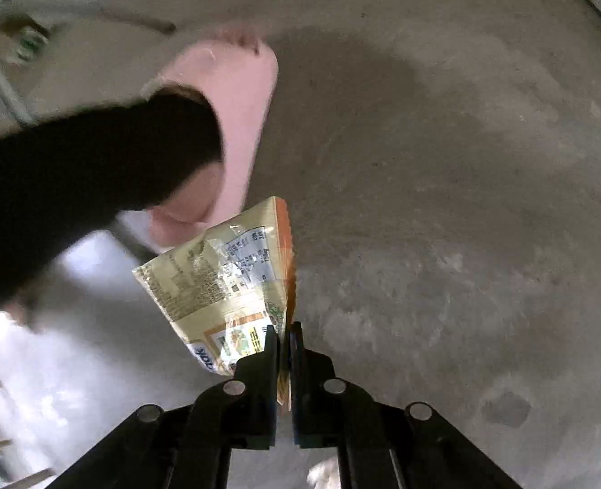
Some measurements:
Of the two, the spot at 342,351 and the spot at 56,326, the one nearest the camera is the spot at 342,351.
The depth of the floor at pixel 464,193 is 215 mm.
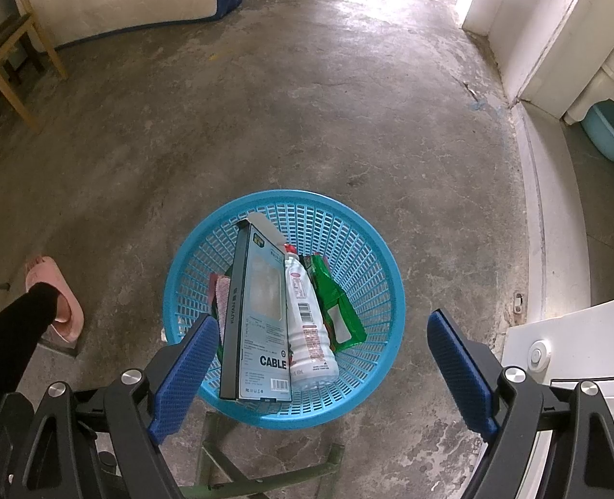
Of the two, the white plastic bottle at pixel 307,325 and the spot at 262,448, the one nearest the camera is the white plastic bottle at pixel 307,325.
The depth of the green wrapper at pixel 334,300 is 382 mm.
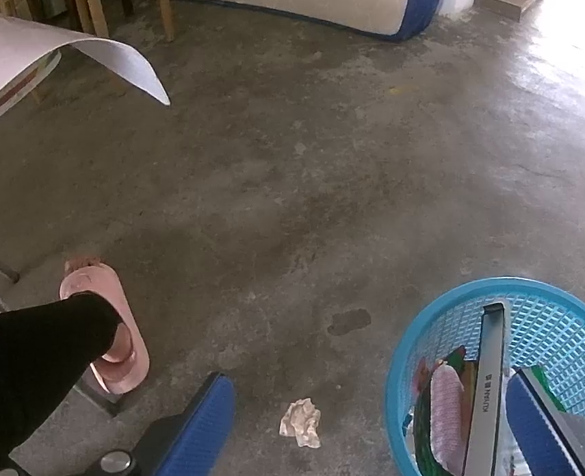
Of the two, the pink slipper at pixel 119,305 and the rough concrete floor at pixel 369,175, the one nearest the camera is the pink slipper.
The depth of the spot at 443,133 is 882 mm.
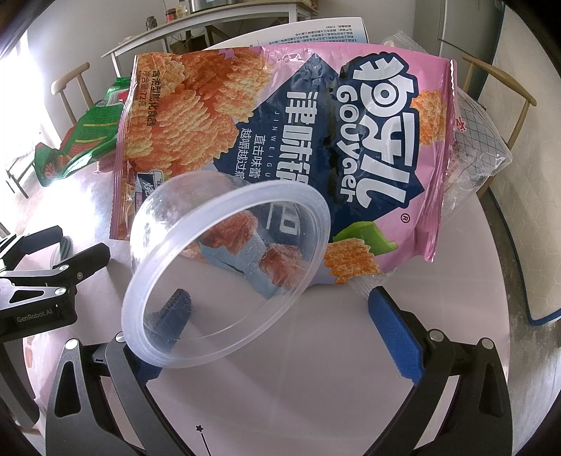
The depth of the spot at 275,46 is 102 mm.
